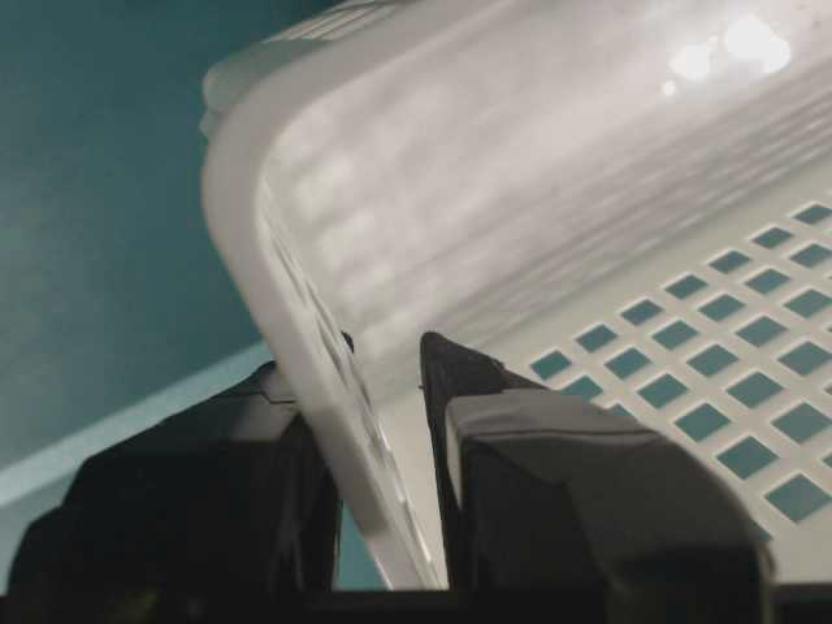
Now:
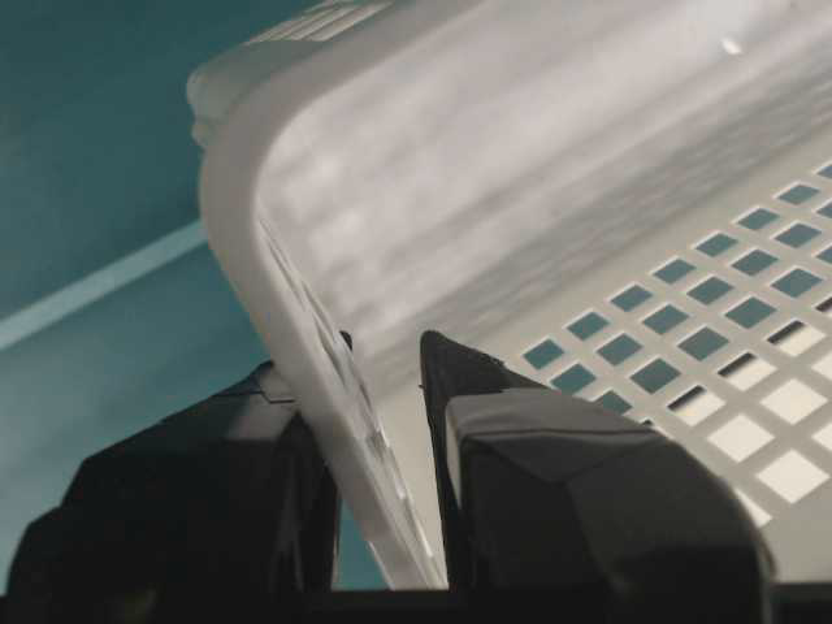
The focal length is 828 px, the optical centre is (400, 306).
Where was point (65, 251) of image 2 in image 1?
[131, 358]
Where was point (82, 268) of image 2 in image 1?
[155, 381]
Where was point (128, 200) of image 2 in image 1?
[226, 285]
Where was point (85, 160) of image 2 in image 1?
[166, 227]
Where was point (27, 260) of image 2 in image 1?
[76, 372]
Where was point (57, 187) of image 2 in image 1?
[124, 267]
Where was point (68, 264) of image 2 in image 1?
[134, 376]
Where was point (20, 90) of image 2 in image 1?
[73, 121]
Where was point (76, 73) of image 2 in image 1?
[159, 96]
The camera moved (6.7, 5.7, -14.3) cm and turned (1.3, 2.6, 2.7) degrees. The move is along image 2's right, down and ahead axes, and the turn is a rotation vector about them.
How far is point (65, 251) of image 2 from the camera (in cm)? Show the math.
Same point in image 1: (131, 358)
Lens distortion: small
Corrected for the turn = (131, 358) rotated by (-1.3, -2.6, -2.7) degrees = (92, 392)
Parallax in y = 392 - 251 = 141 px
Pixels from centre = 392 - 306 = 86 px
Depth = (focal length * move down - pixels from centre * move ahead) / parallax = (828 * 5.7 - 86 * (-14.3)) / 141 = (4719.6 - (-1229.8)) / 141 = 5949.4 / 141 = 42.2 cm
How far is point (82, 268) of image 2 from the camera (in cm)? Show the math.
Same point in image 1: (155, 381)
Lens distortion: small
Corrected for the turn = (155, 381) rotated by (-1.3, -2.6, -2.7) degrees = (117, 414)
Parallax in y = 414 - 268 = 146 px
Pixels from centre = 414 - 306 = 108 px
Depth = (focal length * move down - pixels from centre * move ahead) / parallax = (828 * 5.7 - 108 * (-14.3)) / 146 = (4719.6 - (-1544.4)) / 146 = 6264 / 146 = 42.9 cm
